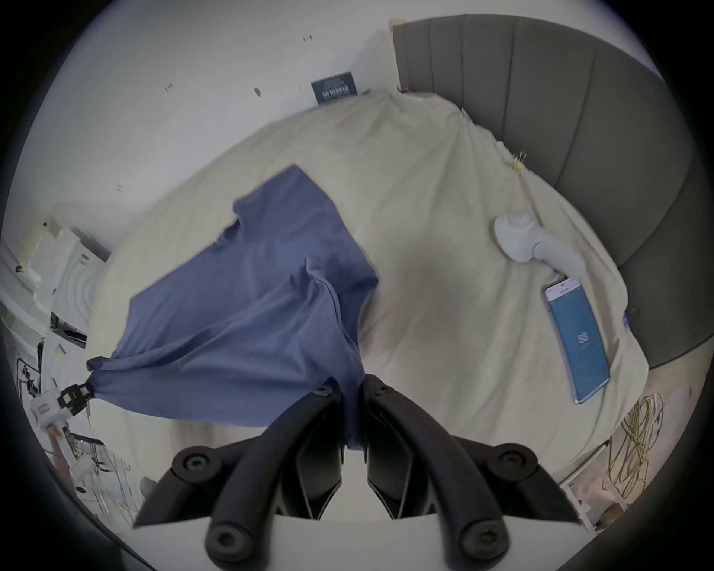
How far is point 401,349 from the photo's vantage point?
213mm

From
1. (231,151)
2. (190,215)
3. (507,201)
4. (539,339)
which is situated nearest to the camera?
(539,339)

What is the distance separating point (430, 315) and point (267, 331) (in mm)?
191

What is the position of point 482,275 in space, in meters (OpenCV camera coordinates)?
(0.146, -0.012, 0.219)

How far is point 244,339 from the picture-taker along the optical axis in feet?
0.787

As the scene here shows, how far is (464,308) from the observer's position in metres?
0.212

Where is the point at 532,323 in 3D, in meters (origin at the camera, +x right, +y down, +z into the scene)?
(0.198, 0.043, 0.182)

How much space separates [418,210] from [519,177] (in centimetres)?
19.7

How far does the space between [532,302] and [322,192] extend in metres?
0.346

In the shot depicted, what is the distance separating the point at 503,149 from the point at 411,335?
0.355 m

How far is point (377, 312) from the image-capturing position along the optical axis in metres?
0.234

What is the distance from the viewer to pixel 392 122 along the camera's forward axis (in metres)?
0.403

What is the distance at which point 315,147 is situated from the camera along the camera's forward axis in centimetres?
42.8

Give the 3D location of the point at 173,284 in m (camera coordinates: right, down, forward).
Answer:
(-0.389, -0.002, 0.337)

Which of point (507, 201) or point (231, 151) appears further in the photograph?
point (231, 151)

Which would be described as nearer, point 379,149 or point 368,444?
point 368,444

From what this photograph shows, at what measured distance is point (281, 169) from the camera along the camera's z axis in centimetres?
41.9

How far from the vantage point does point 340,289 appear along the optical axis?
0.783 feet

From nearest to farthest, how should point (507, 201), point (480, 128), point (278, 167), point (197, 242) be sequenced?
1. point (507, 201)
2. point (480, 128)
3. point (197, 242)
4. point (278, 167)

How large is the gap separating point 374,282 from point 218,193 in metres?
0.527

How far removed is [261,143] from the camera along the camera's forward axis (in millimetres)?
577

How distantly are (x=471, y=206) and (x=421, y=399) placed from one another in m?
0.253

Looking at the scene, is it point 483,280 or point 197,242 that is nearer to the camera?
point 483,280
